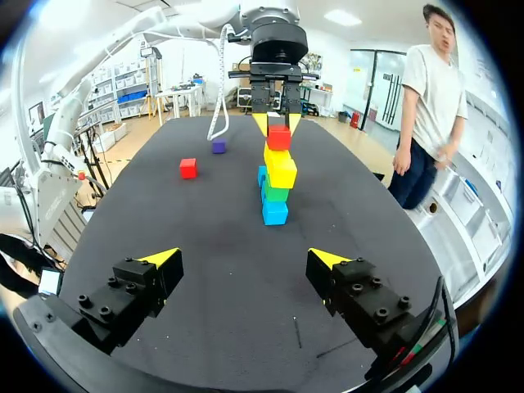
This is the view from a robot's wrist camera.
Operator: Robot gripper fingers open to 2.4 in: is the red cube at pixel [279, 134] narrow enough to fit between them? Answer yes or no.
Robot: yes
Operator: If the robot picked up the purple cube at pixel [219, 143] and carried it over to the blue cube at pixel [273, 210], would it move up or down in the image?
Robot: down
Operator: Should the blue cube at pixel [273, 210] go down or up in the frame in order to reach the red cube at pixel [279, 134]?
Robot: up
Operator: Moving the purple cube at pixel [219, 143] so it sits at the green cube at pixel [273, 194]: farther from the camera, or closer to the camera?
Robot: closer
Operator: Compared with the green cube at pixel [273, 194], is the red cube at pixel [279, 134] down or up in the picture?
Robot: up
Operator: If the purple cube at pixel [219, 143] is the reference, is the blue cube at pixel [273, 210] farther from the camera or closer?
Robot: closer
